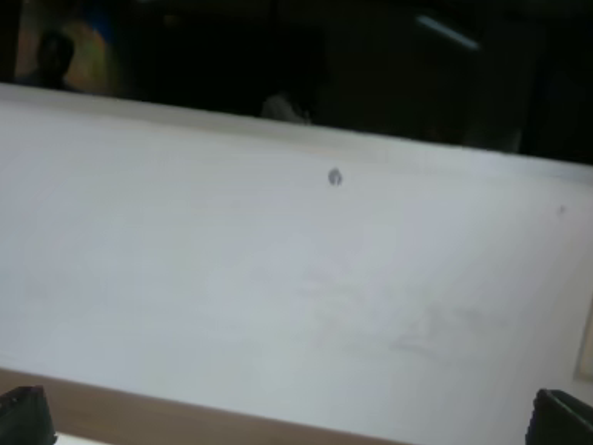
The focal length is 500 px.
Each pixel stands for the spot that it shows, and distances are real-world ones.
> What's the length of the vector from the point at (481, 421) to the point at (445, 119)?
39.3 centimeters.
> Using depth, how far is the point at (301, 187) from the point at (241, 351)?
23.4 centimeters.
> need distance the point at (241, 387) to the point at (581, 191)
49.8 centimeters.
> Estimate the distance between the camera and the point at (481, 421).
65.3 centimeters.
